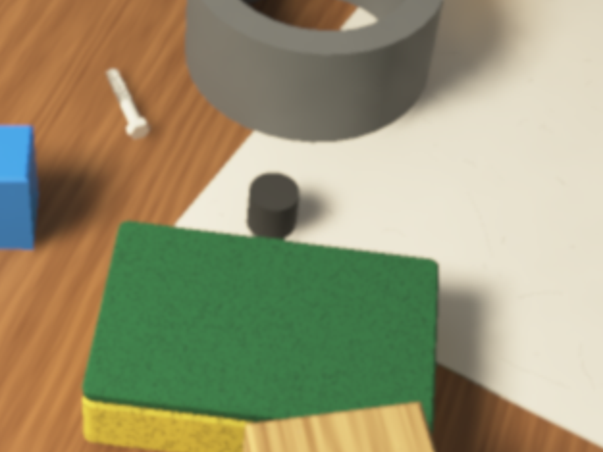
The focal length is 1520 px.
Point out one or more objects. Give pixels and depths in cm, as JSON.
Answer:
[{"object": "bolt", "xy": [128, 106], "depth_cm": 59.3}, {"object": "cap", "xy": [272, 204], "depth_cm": 55.0}, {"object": "sponge", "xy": [251, 337], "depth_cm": 49.6}]

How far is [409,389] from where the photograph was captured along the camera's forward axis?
0.49 metres

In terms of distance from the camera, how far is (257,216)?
0.55 m

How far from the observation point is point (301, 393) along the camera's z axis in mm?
484

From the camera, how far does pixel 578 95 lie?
62.5 centimetres

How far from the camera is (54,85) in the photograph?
1.989 feet

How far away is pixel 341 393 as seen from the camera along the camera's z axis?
0.48m
